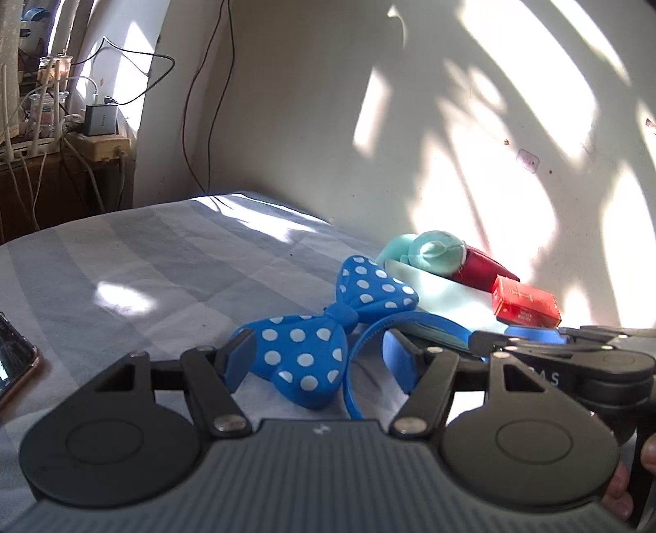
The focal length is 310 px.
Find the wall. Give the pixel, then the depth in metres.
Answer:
(369, 122), 0.420 metres

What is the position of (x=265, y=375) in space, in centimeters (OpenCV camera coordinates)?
(-3.4, 7.1, 18.2)

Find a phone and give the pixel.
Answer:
(12, 361)

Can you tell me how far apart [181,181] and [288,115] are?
24.8cm

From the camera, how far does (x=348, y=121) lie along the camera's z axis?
432 millimetres

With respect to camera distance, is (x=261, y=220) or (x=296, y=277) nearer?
(x=296, y=277)

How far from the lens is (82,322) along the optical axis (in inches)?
6.53

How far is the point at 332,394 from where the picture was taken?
0.173 m

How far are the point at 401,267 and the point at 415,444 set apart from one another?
27.2 centimetres

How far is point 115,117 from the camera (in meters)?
0.399

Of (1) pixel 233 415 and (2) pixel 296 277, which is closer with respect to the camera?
(1) pixel 233 415

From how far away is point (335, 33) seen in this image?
0.384 m

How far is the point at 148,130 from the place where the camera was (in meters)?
0.446

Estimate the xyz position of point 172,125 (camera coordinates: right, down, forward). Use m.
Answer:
(-0.275, -0.259, 0.484)

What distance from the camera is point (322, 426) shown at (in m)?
0.060

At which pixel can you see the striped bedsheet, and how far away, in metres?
(143, 262), 0.250 metres

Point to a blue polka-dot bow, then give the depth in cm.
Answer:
(323,332), 20.1 cm

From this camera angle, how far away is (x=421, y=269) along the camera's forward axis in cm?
32.8

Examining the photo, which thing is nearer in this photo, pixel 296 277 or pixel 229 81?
pixel 296 277

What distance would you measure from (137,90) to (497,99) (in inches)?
22.45

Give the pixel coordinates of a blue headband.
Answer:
(414, 320)

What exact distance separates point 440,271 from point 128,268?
0.324m

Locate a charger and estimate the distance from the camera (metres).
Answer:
[98,119], 0.371 metres
